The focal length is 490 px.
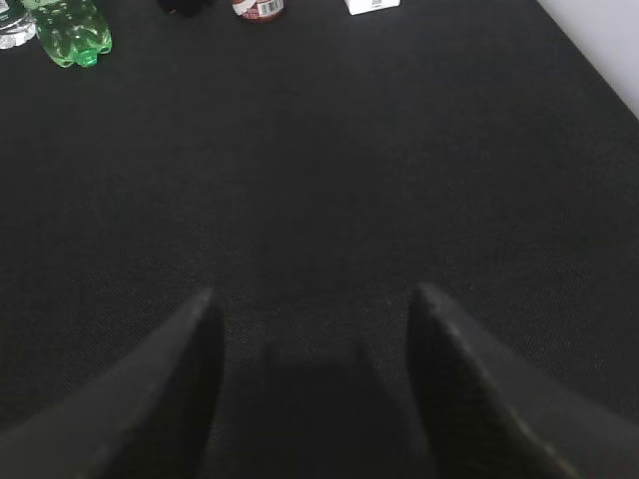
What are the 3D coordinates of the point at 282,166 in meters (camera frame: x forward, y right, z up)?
(0.360, -0.029, 0.041)

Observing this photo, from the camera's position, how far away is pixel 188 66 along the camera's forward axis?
1.440 feet

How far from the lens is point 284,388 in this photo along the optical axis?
0.267 metres

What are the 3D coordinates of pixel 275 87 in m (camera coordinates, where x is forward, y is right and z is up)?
(0.412, -0.039, 0.113)

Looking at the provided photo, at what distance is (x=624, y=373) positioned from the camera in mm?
257

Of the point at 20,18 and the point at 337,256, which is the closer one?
the point at 337,256

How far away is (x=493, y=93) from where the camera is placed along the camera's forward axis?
0.386 meters

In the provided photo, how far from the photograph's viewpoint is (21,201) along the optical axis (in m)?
0.360

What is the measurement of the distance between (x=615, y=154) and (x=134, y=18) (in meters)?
0.446

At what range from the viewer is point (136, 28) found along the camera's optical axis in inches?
18.98

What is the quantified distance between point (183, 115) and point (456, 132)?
21.7 centimetres

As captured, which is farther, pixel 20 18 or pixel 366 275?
pixel 20 18

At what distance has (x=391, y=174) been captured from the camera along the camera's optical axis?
1.140ft

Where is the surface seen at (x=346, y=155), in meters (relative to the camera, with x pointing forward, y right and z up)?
(0.361, 0.019, 0.049)

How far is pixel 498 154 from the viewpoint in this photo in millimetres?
350

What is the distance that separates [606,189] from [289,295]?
0.220 metres

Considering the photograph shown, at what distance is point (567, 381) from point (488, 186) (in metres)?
0.133

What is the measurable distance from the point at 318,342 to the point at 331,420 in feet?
0.140

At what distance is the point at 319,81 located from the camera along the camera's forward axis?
412mm

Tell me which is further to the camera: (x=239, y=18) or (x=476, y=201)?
(x=239, y=18)

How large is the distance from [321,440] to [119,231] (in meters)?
0.195
